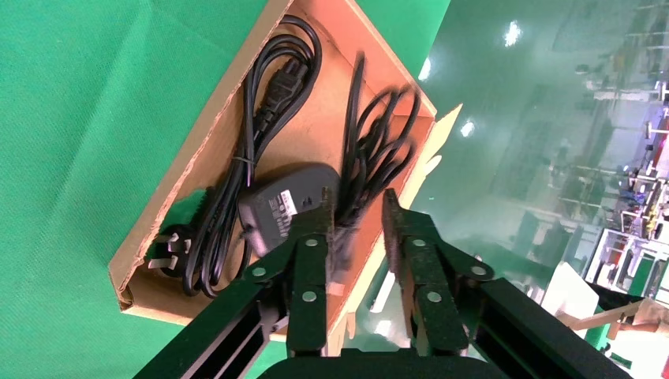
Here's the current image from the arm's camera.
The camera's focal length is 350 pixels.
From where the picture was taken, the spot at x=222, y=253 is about 9.9 inches away.
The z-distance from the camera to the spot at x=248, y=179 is 10.1 inches.
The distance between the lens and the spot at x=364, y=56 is 11.2 inches.
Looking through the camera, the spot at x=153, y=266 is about 9.0 inches away.
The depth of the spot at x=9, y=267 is 7.5 inches.
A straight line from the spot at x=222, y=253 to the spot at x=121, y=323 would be 3.3 inches long.
